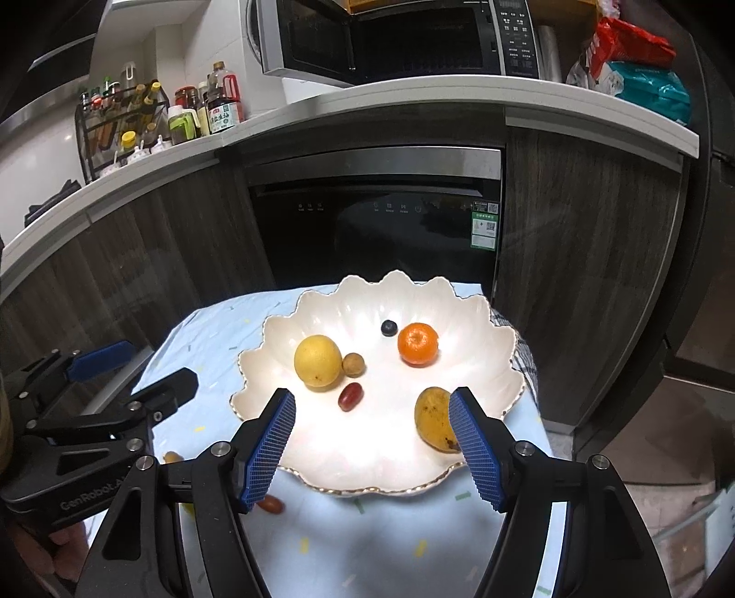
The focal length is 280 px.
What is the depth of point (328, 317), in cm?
36.8
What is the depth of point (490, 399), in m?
0.24
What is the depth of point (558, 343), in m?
0.49
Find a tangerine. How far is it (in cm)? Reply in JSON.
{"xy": [417, 339], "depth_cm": 31.0}
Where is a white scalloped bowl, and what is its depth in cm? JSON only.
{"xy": [366, 449], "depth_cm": 24.8}
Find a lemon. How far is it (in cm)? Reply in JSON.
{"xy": [317, 358], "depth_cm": 28.9}
